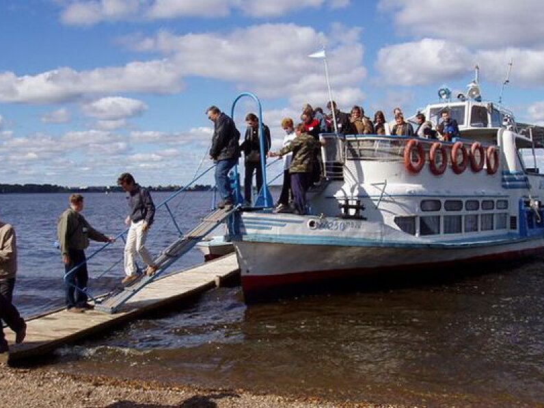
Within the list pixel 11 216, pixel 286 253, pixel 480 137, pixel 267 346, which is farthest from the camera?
pixel 11 216

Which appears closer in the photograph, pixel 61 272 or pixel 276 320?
pixel 276 320

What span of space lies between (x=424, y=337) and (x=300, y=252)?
10.6 ft

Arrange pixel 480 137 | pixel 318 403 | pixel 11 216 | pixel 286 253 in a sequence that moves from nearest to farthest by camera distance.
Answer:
1. pixel 318 403
2. pixel 286 253
3. pixel 480 137
4. pixel 11 216

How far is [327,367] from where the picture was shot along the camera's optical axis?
8.80 metres

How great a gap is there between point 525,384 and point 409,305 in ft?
15.4

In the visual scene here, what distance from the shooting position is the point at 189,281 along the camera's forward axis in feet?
47.5

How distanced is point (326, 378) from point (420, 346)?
2300 millimetres

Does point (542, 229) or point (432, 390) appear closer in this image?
point (432, 390)

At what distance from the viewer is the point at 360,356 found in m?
9.33

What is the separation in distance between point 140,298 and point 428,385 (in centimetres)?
650

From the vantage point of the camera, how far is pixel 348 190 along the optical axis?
1391 centimetres

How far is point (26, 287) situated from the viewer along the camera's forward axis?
58.5 ft

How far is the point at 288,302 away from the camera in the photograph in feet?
42.0

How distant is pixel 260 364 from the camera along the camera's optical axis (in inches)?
352

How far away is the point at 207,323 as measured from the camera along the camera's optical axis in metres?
11.4

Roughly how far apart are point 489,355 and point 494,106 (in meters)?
12.6

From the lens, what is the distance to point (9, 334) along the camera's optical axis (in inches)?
363

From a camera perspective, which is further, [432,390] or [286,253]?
[286,253]

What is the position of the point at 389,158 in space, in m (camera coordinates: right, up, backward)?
(2.78, 1.09, -13.94)

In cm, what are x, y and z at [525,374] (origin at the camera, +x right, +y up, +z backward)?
(367, -247, -850)

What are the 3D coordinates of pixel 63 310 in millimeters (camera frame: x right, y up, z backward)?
(-3843, -1963, -10807)

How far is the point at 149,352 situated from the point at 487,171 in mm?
11639
